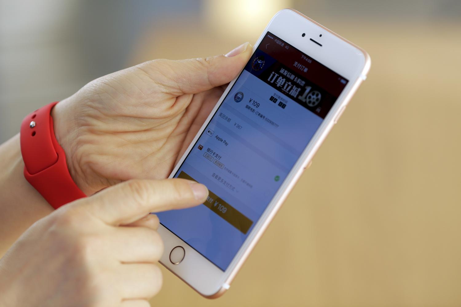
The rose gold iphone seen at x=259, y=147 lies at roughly 0.29 metres from the camera.
